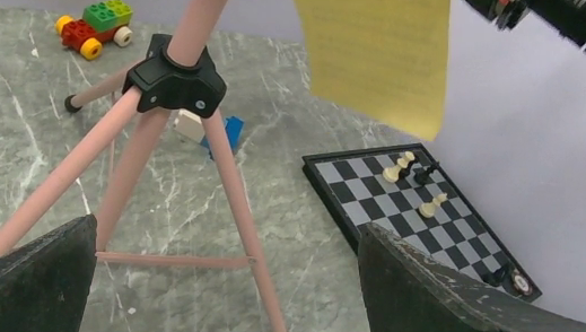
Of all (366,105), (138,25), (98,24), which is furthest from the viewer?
(138,25)

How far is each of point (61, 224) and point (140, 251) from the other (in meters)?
0.08

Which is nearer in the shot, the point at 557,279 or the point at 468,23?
the point at 557,279

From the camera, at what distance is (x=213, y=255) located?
1.756 feet

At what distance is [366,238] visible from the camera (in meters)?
0.14

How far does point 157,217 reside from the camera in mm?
527

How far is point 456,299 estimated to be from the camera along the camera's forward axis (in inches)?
3.51

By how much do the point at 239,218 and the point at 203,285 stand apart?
0.548ft

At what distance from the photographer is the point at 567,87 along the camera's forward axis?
75.4cm

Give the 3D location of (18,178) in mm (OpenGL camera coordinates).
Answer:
(-276, -13, -465)

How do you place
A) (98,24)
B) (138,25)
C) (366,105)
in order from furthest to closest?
(138,25) → (98,24) → (366,105)

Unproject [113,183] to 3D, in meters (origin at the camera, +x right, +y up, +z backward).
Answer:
(-0.135, -0.013, -0.354)

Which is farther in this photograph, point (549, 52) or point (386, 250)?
point (549, 52)

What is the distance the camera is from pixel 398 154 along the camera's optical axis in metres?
0.85

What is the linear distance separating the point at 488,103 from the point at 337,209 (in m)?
0.35

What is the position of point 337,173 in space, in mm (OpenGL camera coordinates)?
(62, -11, -717)

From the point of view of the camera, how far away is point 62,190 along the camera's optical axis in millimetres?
274

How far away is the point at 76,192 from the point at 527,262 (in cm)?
69.2

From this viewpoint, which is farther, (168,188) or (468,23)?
(468,23)

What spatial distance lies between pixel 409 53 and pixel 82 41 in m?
0.41

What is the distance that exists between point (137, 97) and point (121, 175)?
0.09 m

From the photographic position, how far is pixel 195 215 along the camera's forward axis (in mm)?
557

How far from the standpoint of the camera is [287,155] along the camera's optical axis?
2.365ft
